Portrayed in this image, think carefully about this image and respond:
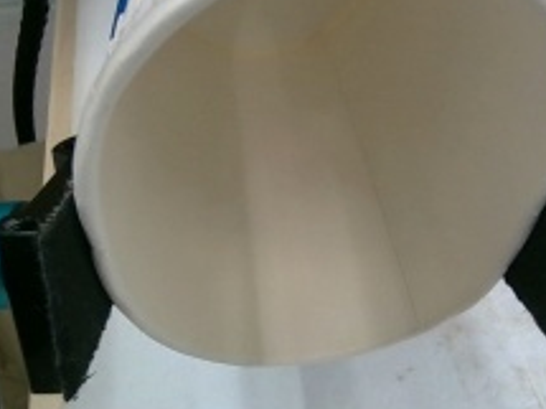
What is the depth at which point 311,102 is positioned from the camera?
139 mm

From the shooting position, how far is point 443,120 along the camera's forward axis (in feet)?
0.331

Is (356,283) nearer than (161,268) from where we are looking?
No

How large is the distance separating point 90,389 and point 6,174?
220 mm

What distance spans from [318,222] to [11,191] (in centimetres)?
29.3

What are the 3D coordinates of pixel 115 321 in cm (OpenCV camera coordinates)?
(-6.0, 4.5, 21.2)

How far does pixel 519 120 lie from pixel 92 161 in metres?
0.065

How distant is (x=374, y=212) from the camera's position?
12.4cm

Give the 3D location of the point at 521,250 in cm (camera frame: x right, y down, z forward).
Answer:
(4.5, 0.8, 10.0)

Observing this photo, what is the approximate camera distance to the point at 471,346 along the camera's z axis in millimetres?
203

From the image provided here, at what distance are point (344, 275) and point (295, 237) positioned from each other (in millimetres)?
13

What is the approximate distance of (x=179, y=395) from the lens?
0.196 metres

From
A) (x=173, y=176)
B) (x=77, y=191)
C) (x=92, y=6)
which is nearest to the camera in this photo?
(x=77, y=191)

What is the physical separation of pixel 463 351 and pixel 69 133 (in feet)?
0.662

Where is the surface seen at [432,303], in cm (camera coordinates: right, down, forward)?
(3.1, 1.9, 10.8)

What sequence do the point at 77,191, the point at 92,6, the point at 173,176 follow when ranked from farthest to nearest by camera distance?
the point at 92,6, the point at 173,176, the point at 77,191

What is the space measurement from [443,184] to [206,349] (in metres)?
0.053

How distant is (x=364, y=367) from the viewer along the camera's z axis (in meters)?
0.200

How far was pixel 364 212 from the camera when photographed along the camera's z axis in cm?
12.5

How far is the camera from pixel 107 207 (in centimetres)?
8.0

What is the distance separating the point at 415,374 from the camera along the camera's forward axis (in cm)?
19.8

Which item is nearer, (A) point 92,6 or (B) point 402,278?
(B) point 402,278

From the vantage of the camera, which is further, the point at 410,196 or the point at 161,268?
the point at 410,196
